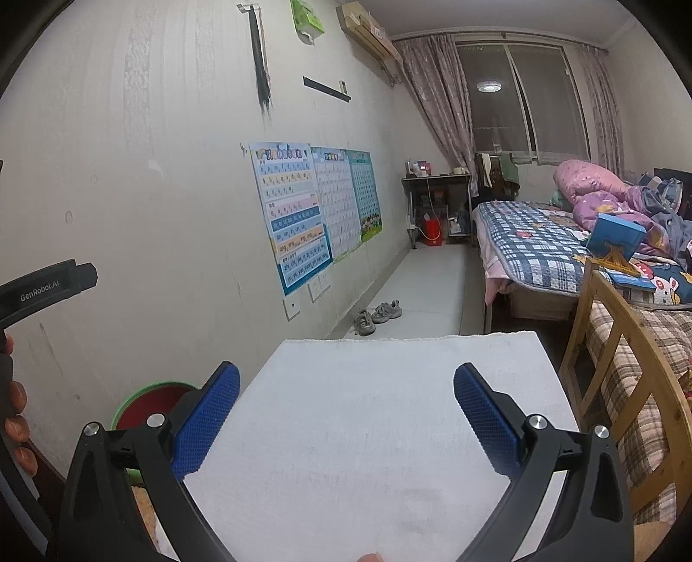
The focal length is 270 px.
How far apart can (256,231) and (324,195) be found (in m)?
0.491

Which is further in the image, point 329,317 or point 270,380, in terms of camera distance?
point 329,317

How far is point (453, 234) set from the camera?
8.440ft

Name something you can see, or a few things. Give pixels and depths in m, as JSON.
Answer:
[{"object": "bin", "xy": [149, 407], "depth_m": 0.412}, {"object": "worktop", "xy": [381, 389], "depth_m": 0.400}]

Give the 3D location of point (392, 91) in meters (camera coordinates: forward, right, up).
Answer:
(2.369, 0.535, 2.272)

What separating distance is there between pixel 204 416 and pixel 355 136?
1.788 m

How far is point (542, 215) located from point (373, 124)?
1418 mm

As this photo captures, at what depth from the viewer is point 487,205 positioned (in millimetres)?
1843

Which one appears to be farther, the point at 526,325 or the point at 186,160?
the point at 526,325

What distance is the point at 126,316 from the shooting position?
1.527ft

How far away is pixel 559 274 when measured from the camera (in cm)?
55.7

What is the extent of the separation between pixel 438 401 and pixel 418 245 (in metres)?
2.517

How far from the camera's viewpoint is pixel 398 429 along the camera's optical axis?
0.321m

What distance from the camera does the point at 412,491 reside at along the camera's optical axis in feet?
0.754

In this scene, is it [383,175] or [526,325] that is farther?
[383,175]

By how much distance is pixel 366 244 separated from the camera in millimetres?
1683

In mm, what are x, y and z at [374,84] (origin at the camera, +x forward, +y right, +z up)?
(1862, 257, 1867)

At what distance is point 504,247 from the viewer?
777mm
